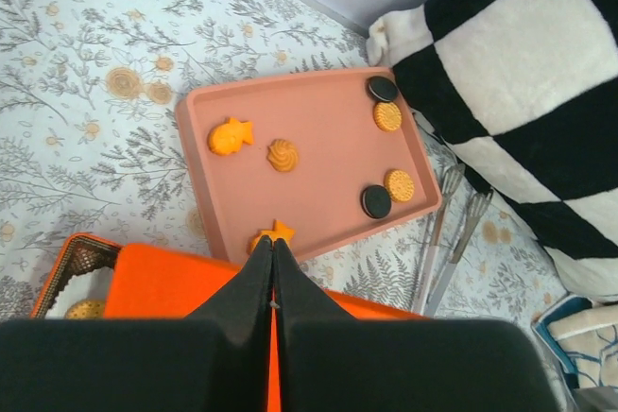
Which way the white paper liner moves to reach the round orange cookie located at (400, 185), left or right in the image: right.
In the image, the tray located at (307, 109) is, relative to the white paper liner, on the right.
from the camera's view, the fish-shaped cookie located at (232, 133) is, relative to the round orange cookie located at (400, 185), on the left.
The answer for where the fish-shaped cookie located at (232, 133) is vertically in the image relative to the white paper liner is up.
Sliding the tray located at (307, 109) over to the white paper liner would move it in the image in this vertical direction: down.
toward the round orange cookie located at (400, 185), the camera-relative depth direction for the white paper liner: farther
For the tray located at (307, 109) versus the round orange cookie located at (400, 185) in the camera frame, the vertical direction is up.
